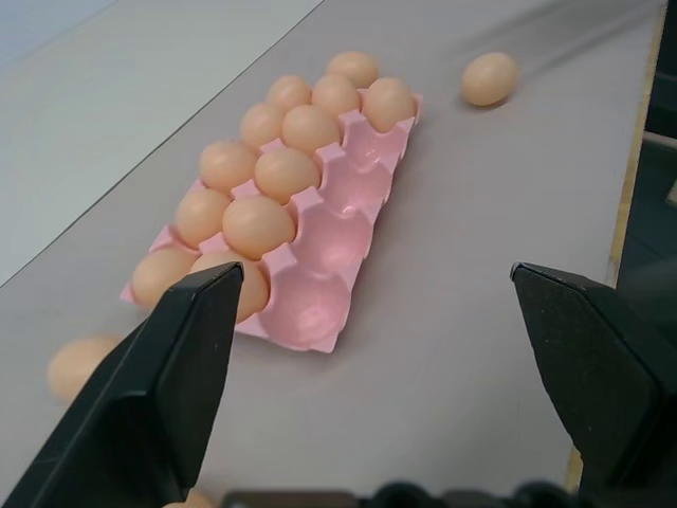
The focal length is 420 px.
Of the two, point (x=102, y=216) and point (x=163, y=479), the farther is point (x=102, y=216).
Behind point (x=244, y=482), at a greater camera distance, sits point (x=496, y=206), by 3.0 in.
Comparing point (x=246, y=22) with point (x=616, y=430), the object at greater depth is point (x=246, y=22).
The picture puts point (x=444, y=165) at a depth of 12.0 in.
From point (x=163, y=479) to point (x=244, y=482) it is 5.8 in.
